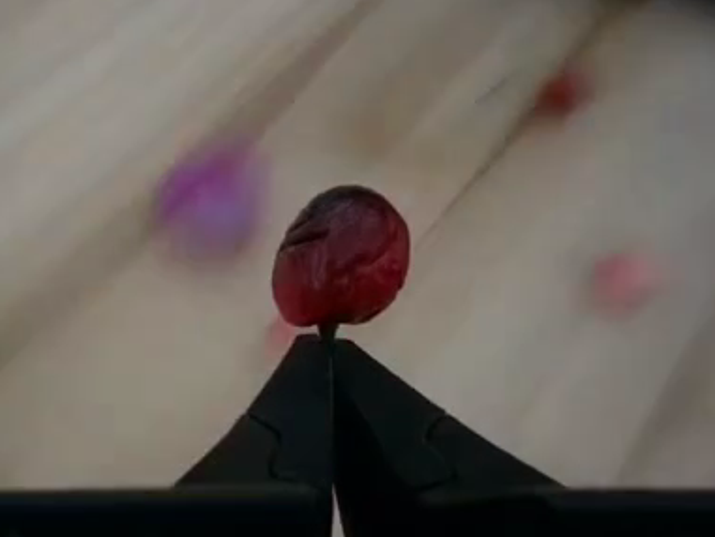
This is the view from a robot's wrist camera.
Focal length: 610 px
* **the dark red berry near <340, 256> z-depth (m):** 0.105
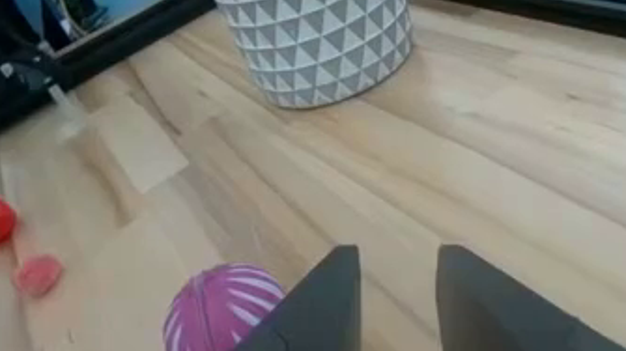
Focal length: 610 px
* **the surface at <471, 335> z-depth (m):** 0.085
